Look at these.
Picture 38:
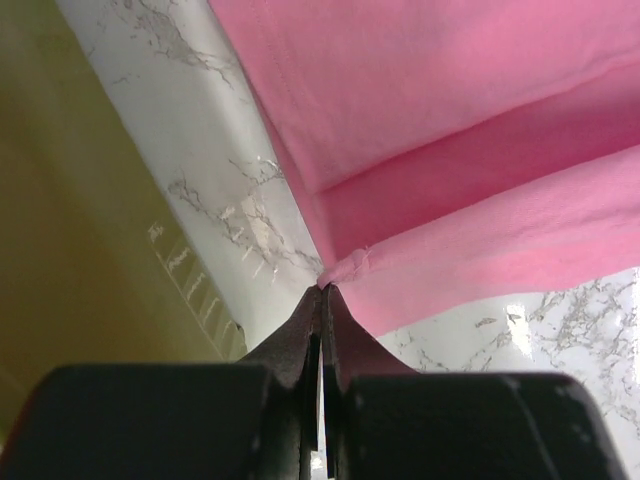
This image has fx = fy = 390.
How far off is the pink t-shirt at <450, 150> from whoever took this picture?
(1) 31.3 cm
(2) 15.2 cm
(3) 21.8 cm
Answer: 3
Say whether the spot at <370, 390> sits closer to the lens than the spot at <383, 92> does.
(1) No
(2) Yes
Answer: 2
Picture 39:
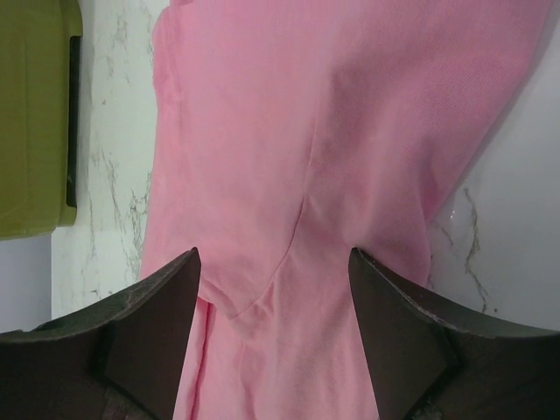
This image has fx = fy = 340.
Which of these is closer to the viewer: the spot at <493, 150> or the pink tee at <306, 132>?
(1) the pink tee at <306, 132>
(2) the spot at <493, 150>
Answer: 2
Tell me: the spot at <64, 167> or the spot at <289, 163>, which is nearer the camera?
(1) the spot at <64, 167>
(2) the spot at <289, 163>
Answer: 2
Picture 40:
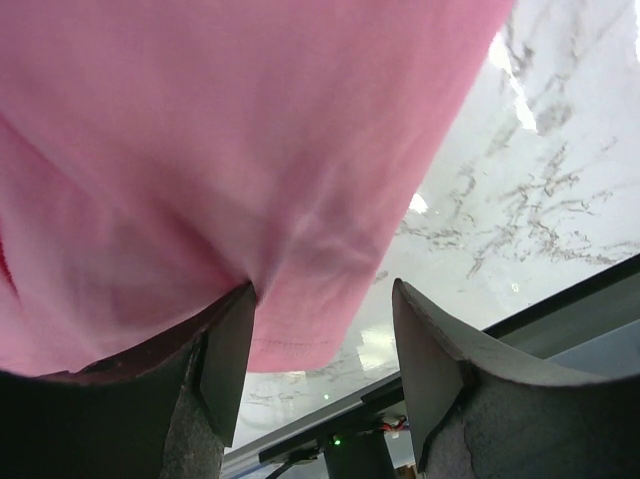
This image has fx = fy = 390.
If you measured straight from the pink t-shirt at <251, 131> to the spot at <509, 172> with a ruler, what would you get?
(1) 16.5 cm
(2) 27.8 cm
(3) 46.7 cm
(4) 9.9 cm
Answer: 4
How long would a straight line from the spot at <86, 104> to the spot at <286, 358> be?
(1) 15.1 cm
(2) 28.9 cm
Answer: 1
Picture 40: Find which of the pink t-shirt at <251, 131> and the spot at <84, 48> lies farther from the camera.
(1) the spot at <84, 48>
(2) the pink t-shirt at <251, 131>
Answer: 2
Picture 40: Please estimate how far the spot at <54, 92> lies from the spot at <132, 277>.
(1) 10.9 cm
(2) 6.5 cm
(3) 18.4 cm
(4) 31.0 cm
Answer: 2
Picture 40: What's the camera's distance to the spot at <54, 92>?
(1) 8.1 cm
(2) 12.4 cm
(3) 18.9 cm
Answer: 1
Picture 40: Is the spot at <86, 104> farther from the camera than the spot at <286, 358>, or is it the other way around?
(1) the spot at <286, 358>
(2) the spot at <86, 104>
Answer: 1
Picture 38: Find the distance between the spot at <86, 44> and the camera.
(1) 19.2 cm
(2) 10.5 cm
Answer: 1
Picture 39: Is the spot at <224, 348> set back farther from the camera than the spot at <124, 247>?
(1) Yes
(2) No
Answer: 2
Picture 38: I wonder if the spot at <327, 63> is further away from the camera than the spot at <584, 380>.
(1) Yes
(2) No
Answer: 2
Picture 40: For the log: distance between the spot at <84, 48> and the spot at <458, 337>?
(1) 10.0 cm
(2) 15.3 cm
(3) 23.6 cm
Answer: 1
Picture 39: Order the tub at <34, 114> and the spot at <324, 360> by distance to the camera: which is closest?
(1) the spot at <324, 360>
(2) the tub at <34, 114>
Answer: 1
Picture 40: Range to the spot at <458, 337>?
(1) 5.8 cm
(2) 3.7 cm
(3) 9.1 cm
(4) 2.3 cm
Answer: 3
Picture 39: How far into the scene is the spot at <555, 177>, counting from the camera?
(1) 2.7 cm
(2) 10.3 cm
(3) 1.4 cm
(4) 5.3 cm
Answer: 2
